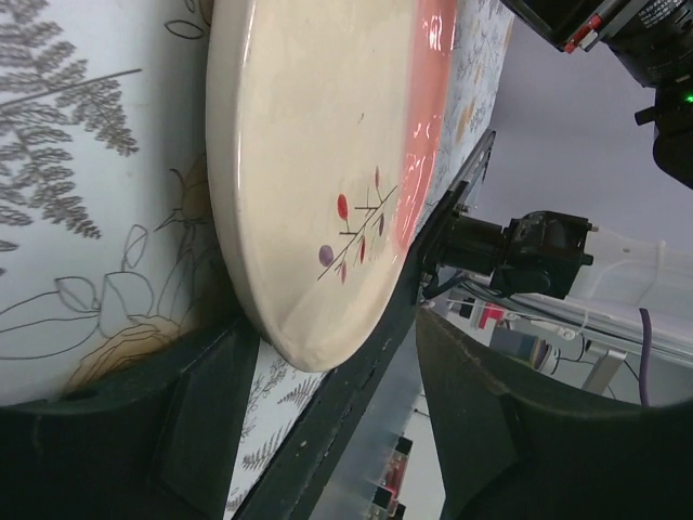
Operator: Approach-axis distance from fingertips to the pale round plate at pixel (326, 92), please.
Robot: approximately 2.1in
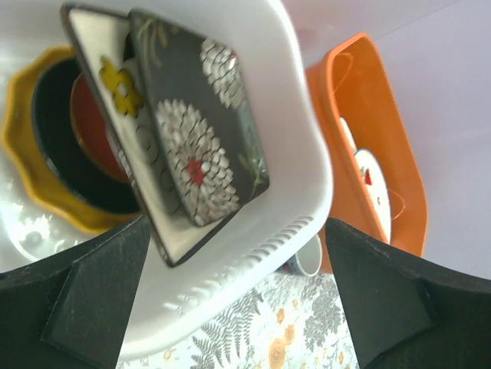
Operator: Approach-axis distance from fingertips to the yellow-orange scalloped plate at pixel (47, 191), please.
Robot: approximately 3.0in
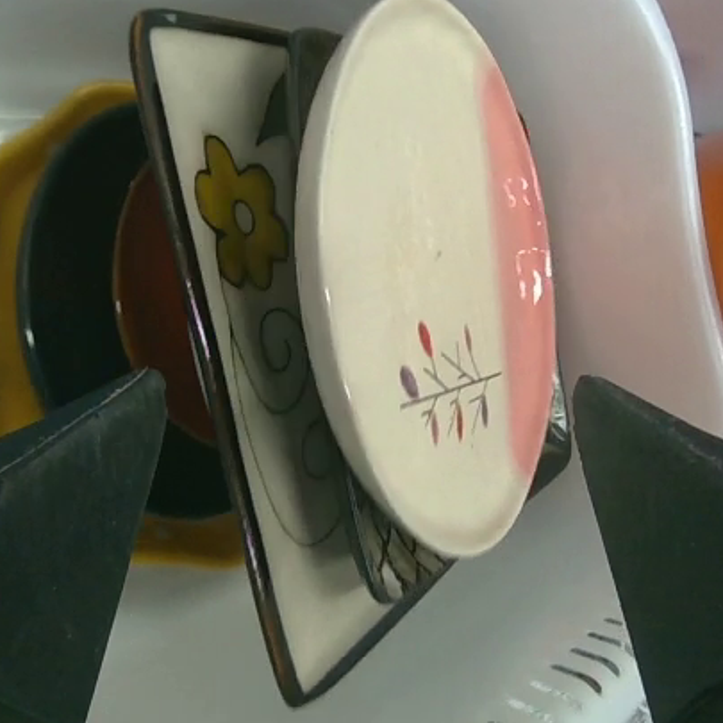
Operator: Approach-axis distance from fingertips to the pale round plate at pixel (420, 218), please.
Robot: approximately 3.8in
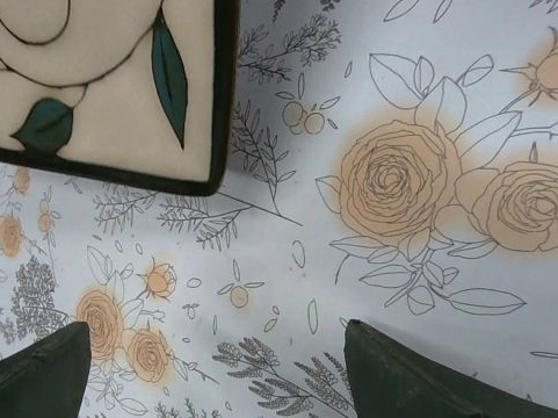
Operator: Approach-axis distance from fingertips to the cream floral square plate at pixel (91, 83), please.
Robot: approximately 2.3in
